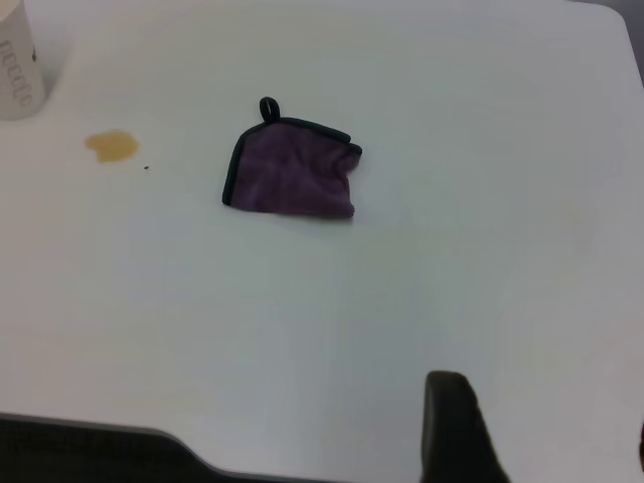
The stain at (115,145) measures 40 mm across.
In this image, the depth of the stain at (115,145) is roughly 591 mm.
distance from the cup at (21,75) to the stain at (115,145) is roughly 99 mm
